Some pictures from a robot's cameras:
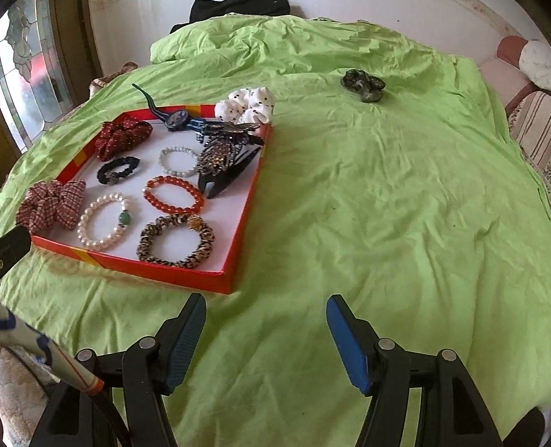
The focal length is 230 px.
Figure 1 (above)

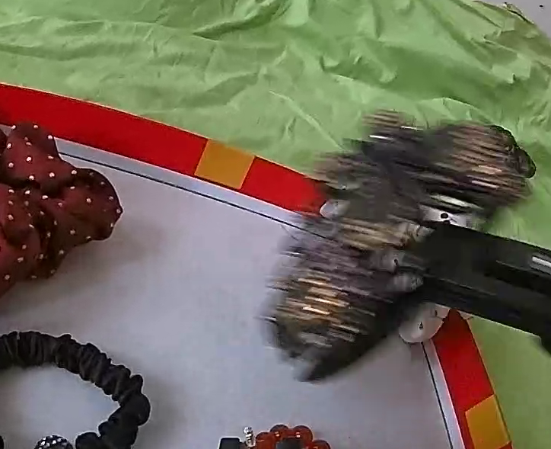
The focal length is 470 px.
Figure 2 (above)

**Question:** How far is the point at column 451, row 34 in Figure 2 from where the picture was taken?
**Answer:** 512 mm

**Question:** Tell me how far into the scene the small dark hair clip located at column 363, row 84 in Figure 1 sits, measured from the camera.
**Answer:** 391 mm

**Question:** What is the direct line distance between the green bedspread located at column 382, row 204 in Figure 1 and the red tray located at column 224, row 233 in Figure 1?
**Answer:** 160 mm

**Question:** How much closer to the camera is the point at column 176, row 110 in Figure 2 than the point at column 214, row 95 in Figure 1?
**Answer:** 96 mm

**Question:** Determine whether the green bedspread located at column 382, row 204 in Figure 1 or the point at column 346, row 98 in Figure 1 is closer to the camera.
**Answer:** the green bedspread located at column 382, row 204 in Figure 1

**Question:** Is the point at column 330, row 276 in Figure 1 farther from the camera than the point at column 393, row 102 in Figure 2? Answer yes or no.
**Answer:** no

